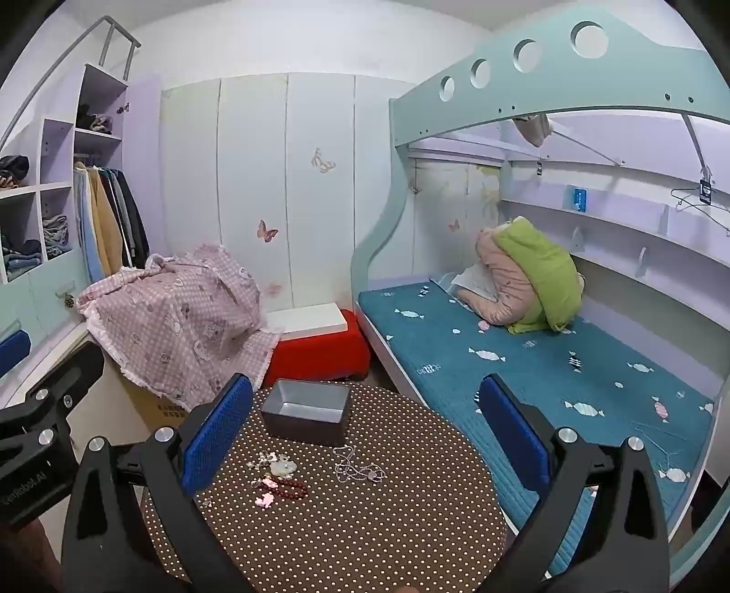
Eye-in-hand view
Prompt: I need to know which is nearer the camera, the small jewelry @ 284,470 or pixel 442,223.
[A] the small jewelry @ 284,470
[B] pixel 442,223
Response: A

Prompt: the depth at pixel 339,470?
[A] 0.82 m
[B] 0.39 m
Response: B

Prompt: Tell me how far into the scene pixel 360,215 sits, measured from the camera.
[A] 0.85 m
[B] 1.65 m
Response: B

